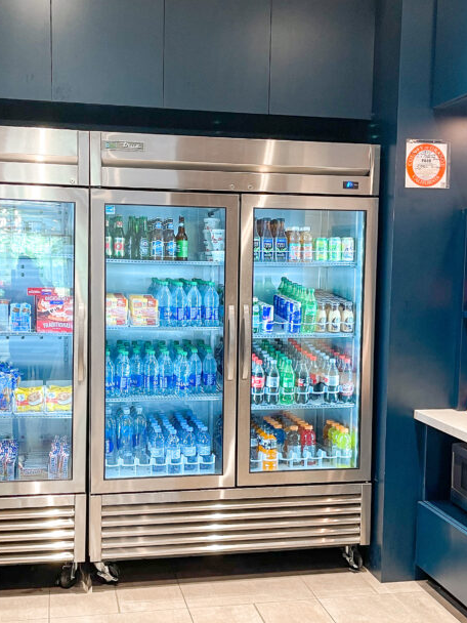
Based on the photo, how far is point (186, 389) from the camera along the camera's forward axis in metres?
3.60

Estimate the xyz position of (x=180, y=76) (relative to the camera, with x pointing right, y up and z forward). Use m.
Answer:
(-0.24, 1.07, 3.51)

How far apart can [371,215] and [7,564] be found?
7.49ft

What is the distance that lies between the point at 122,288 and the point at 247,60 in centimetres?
123

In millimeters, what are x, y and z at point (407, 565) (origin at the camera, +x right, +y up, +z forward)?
(818, -1195, 3578)

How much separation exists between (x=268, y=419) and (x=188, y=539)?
2.42ft

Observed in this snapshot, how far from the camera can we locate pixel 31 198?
325cm

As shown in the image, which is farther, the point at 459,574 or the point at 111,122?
the point at 111,122

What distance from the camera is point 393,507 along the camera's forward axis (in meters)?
3.56

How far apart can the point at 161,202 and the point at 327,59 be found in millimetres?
1089

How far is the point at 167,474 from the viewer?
11.5 ft

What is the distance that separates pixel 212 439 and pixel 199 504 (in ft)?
1.14

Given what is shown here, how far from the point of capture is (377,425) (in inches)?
143

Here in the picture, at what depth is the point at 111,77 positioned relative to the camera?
3446mm

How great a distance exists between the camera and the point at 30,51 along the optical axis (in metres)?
3.35

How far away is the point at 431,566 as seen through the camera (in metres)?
3.42

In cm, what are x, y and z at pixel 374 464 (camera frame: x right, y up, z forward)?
(68, -74, 366)

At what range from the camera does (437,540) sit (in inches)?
132

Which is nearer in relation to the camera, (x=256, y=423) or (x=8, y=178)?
(x=8, y=178)

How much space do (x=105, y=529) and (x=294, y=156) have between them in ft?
6.21
